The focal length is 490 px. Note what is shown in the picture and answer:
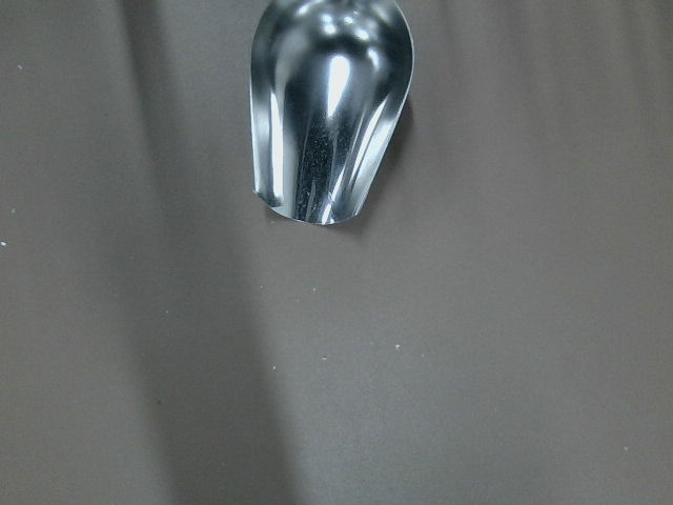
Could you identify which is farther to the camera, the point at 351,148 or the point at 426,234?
the point at 426,234

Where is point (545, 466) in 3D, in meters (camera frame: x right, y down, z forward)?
(0.144, 0.149, 0.336)

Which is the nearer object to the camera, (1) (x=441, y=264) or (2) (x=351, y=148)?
(2) (x=351, y=148)

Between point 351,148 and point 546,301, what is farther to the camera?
point 546,301

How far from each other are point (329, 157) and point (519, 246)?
0.141 metres

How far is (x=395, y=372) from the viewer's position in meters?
0.333

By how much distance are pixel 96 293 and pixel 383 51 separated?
24.4cm

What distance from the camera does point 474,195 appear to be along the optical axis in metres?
0.326

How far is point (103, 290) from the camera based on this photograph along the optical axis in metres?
0.329

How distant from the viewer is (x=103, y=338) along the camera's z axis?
1.085 feet

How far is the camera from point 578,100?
0.322 meters

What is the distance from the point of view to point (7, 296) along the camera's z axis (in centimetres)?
32.9

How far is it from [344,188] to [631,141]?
0.195 metres

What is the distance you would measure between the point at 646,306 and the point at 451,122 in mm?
182

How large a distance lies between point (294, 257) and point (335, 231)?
0.033 meters

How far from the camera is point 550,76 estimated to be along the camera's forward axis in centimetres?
32.1

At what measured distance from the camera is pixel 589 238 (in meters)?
0.327

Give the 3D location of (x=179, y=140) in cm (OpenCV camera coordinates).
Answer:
(-10.6, -7.4, 32.4)

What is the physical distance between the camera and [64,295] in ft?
1.079

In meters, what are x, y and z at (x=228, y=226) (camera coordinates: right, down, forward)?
(-0.073, -0.016, 0.327)

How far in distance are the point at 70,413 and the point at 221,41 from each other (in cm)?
27.2
